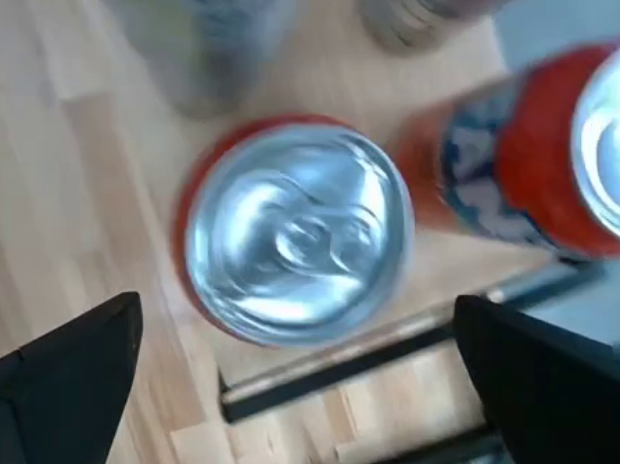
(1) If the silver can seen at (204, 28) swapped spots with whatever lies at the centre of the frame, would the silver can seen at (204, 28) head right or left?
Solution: right
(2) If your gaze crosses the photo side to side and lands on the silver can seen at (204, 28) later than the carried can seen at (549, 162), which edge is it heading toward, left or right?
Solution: left
